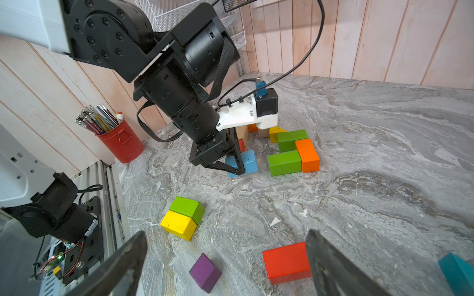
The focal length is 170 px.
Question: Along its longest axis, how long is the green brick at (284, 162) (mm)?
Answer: 60 millimeters

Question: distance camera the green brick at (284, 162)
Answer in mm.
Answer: 320 millimeters

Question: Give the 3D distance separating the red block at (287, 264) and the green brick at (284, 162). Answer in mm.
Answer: 160 millimeters

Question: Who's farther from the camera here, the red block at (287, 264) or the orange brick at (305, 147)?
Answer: The orange brick

